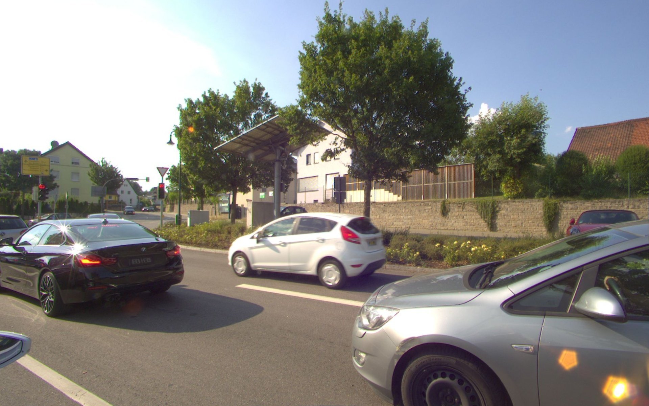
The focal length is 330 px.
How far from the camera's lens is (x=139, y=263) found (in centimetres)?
512

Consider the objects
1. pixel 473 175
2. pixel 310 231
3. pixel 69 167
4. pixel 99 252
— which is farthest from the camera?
pixel 69 167

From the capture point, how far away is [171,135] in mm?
22583

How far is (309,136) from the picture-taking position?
37.5 ft

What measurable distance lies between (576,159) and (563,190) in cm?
178

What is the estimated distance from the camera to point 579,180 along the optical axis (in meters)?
18.8

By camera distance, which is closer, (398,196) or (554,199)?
(554,199)

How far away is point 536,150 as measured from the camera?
20.8 meters

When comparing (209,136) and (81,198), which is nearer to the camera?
(209,136)

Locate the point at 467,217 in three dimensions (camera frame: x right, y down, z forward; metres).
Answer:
(9.55, 0.50, 22.13)

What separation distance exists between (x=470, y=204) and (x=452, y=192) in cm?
347

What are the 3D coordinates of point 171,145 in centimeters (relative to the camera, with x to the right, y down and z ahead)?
(-1047, -418, 2268)

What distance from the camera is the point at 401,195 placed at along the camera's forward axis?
30.1 meters

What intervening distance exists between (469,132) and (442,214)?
1376 centimetres

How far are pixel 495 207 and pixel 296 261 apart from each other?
17.9 m

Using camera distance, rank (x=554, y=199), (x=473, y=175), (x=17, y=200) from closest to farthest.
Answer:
(x=554, y=199) → (x=473, y=175) → (x=17, y=200)

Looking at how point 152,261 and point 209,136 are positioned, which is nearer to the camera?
point 152,261

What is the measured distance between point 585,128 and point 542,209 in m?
26.0

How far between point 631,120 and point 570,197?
948 inches

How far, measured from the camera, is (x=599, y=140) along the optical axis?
33.8 m

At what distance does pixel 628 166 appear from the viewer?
1719 cm

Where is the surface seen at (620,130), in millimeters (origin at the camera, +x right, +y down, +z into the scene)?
(30055, -7702, 33764)

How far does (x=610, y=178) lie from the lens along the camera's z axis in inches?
722
